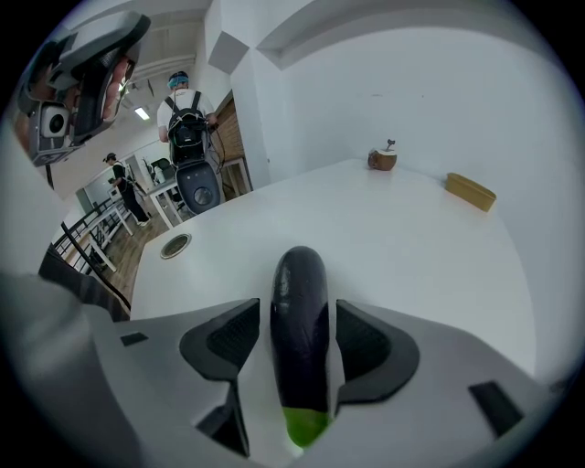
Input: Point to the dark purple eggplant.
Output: (x=299, y=319)
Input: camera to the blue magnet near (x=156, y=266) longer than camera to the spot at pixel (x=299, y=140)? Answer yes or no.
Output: I can't tell, because I don't see any blue magnet.
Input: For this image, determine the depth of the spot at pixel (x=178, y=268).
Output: Around 17.0 cm.
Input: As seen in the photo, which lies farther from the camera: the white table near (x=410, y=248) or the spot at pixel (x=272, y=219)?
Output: The spot at pixel (x=272, y=219) is further away.
